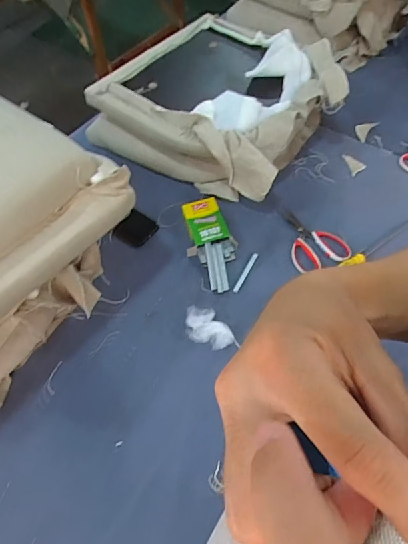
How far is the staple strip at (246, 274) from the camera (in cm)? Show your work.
Edges: (256, 252), (234, 293)
Real size ≈ 9.4 cm
Size in pixels = √((256 − 234)² + (293 − 252)²) = 47 px
Focal length ≈ 380 px
Distance from the camera = focal length × real size / size in pixels = 380 × 9.4 / 47 = 76.0 cm
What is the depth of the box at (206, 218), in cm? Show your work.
Edges: (199, 200), (212, 242)
Real size ≈ 9.6 cm
Size in pixels = √((212 − 199)² + (242 − 200)²) = 44 px
Distance from the camera = focal length × real size / size in pixels = 380 × 9.6 / 44 = 82.9 cm
